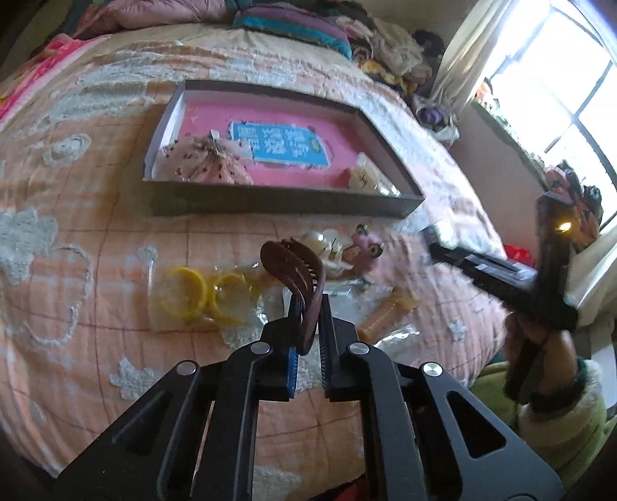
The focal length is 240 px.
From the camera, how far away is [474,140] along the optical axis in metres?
1.32

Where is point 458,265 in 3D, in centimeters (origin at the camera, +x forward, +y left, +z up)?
(19.3, -14.3, -1.9)

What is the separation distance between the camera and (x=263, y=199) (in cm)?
19.5

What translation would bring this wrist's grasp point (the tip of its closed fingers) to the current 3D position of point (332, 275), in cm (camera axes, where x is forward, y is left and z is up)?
(6.9, -2.1, 1.0)

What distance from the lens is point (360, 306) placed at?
0.679 ft

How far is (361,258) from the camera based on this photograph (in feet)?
0.66

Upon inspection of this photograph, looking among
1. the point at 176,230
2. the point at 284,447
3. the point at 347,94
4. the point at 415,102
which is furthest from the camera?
the point at 415,102

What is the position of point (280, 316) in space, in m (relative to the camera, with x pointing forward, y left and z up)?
(0.173, 0.021, -0.053)

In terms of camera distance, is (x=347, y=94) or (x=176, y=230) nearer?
(x=176, y=230)

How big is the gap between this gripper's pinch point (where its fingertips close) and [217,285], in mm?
66

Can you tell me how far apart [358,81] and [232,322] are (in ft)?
2.48

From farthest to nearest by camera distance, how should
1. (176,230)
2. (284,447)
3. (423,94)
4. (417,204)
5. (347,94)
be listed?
(423,94) > (347,94) > (417,204) > (176,230) > (284,447)

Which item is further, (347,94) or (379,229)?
(347,94)

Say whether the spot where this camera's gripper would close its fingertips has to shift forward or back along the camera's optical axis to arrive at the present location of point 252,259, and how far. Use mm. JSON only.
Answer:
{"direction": "forward", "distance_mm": 55}

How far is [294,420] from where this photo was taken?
0.449 ft

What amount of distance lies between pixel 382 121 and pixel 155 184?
512 mm

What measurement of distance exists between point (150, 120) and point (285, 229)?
23.4 cm

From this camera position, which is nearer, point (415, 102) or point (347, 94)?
point (347, 94)

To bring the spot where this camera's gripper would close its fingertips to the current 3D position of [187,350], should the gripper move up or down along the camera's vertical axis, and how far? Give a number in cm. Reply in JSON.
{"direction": "down", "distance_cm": 3.6}

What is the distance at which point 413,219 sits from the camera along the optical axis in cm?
29.8

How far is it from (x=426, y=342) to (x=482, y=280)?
0.314 ft

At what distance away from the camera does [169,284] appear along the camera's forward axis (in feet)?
0.48

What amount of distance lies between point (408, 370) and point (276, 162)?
0.24 m

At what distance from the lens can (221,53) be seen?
404 mm

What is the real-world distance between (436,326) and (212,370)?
24.3 centimetres

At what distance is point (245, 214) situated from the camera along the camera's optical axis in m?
0.20

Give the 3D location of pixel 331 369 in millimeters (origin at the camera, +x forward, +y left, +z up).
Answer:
(66, -7, -38)
